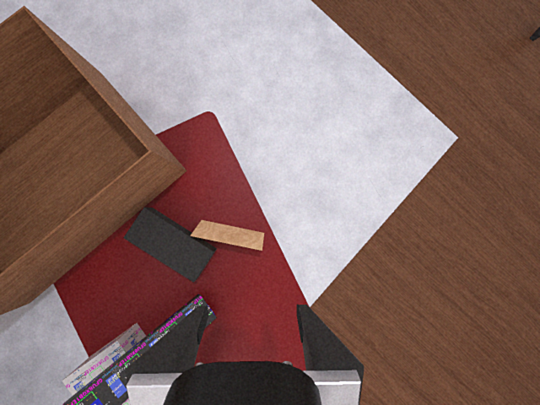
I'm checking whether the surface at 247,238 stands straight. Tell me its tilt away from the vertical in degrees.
23

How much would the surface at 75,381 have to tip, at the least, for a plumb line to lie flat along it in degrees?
90

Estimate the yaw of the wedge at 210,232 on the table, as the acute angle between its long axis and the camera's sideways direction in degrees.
12

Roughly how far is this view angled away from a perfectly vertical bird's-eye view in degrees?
3

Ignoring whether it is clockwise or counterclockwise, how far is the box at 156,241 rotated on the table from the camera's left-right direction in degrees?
33

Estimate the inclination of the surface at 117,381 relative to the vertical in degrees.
62

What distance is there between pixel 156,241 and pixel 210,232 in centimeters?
10

